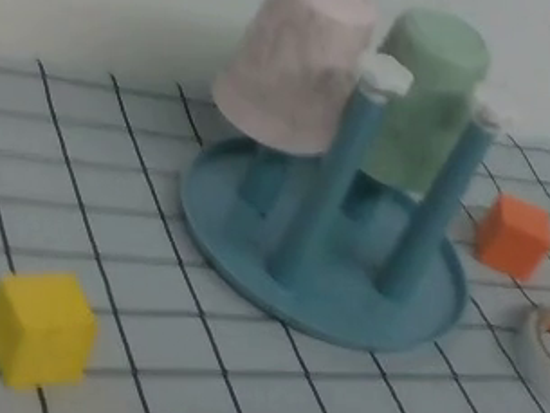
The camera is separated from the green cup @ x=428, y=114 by 0.633 m.
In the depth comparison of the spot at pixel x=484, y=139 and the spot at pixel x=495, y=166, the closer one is the spot at pixel x=484, y=139.
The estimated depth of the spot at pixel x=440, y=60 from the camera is 0.615 m.
